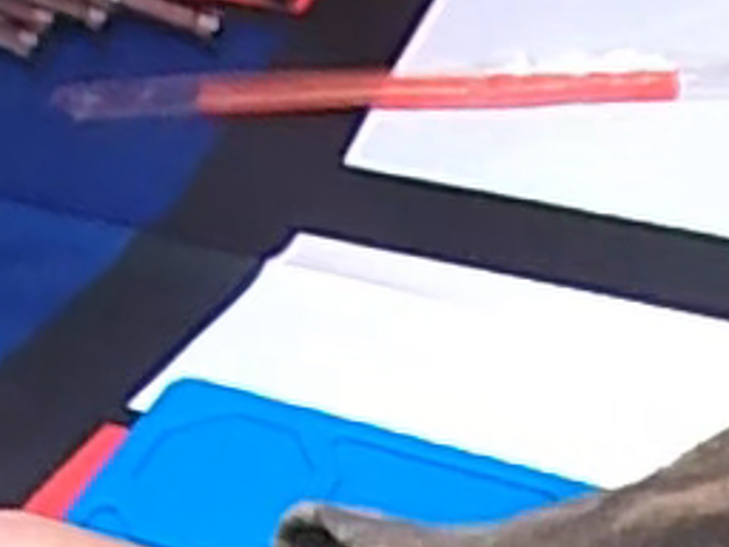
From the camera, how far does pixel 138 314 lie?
1.311ft

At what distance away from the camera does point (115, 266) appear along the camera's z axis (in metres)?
0.409

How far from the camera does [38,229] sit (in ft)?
1.410

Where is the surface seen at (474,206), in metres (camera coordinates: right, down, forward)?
(0.028, -0.017, 0.433)

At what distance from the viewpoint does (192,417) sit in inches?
14.36

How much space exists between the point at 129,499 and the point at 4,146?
14.9cm

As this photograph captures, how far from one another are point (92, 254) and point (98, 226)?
0.011m

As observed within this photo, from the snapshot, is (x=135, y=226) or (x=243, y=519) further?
(x=135, y=226)

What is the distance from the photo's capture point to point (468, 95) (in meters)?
0.466

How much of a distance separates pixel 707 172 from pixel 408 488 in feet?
0.596

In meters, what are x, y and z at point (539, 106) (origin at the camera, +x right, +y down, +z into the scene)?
(0.048, -0.046, 0.466)

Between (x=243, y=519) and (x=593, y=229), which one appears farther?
(x=593, y=229)

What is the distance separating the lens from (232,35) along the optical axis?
49.9 centimetres

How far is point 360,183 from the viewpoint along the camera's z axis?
441mm

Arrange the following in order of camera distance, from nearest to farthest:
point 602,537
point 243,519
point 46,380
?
1. point 602,537
2. point 243,519
3. point 46,380

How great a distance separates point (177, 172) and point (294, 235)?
4.0 centimetres

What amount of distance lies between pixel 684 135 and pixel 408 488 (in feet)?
0.561

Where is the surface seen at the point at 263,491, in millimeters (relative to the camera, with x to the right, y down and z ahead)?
(-21, 45, 348)

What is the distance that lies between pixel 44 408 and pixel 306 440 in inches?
2.47

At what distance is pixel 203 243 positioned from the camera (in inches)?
16.44

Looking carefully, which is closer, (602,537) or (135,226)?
(602,537)

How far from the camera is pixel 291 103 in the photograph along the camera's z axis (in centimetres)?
46.7

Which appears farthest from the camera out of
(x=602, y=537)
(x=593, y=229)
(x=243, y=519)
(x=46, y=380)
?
(x=593, y=229)
